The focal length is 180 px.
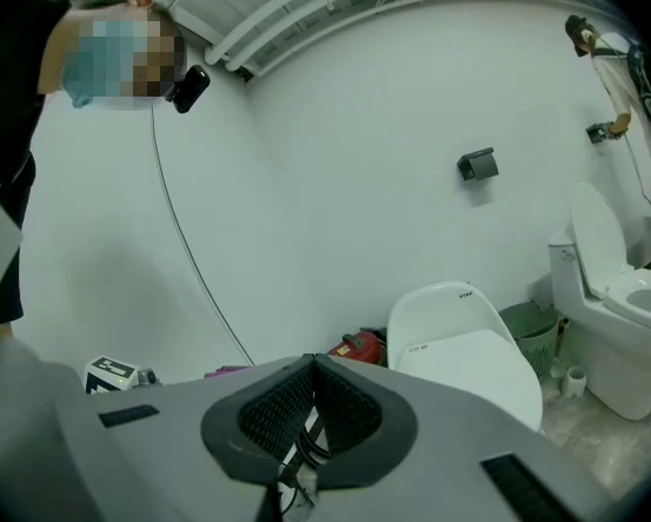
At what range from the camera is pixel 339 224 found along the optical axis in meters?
1.05

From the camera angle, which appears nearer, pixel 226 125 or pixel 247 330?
pixel 247 330

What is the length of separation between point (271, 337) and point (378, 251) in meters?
0.71

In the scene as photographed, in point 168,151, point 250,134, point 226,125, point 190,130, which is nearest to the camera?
point 168,151

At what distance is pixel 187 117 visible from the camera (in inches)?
24.57

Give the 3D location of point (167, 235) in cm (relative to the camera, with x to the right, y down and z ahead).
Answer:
(-52.6, -9.0, 46.8)

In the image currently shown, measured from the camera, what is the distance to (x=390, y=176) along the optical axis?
35.93 inches

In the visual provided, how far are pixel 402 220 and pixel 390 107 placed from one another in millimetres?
695

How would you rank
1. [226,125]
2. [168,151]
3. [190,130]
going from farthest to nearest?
[226,125]
[190,130]
[168,151]

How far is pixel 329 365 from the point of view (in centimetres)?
9.4

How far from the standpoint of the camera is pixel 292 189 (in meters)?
1.13

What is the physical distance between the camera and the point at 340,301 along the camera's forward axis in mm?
1095

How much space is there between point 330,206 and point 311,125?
23.54 inches

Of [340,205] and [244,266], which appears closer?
[244,266]

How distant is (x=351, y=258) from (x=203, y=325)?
32.08 inches

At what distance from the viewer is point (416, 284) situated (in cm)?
92.8

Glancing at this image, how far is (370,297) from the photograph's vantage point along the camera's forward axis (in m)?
1.03

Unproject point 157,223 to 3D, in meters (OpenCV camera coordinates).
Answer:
(-0.552, -0.128, 0.441)

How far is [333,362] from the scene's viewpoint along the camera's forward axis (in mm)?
98

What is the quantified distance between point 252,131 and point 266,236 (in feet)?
3.05

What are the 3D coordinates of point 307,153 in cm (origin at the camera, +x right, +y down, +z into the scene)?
(-10.8, -70.6, 106.9)

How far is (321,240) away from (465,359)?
0.91 m
